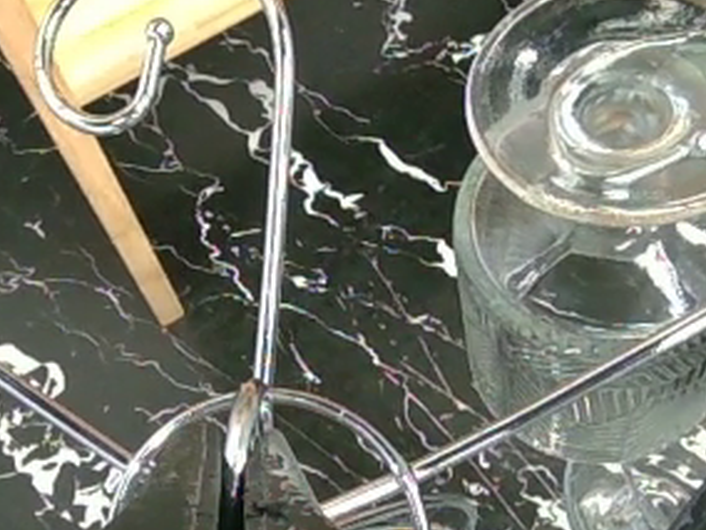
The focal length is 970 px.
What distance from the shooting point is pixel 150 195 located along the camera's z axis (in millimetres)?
573

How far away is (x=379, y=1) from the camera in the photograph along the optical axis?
62.7 centimetres

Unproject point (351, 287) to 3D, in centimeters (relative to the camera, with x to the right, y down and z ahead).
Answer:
(-0.2, 1.3, 54.2)

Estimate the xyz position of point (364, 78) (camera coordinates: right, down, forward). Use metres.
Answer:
(0.005, -0.113, 0.602)

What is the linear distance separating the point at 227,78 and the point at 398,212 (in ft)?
0.469

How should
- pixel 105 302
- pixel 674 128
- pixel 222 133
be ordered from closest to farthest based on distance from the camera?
1. pixel 674 128
2. pixel 105 302
3. pixel 222 133

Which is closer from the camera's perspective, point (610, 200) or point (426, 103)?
point (610, 200)

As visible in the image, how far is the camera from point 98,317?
53.9 centimetres

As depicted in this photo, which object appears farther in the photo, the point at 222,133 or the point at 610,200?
the point at 222,133

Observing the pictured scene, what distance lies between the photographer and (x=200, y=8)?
35.9 centimetres

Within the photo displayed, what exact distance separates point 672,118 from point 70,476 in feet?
1.322

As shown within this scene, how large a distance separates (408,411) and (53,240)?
232mm

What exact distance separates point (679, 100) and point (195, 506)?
12.3cm

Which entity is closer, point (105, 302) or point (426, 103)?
point (105, 302)

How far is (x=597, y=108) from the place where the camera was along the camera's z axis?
0.631 feet

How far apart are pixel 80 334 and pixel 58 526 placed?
0.108 meters

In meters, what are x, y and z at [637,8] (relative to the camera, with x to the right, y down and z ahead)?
(0.053, -0.048, 0.193)

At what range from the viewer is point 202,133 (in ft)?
1.936

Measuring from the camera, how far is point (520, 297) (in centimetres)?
20.9

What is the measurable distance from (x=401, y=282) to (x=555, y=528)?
0.500 ft

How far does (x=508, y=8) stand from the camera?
62.0 cm

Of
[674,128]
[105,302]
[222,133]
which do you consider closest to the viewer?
[674,128]

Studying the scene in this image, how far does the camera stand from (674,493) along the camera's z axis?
46.3cm
